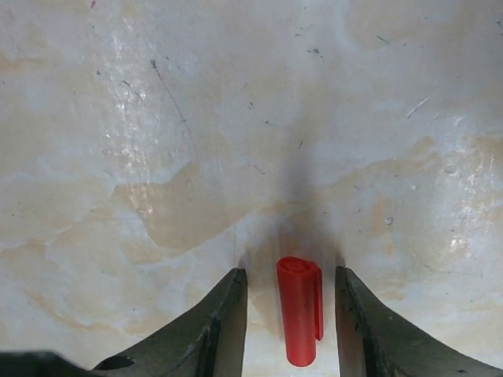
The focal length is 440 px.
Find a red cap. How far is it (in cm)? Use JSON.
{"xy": [300, 273], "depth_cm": 14.1}
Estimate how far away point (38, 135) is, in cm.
13.3
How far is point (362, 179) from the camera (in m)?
0.135
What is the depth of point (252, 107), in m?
0.127
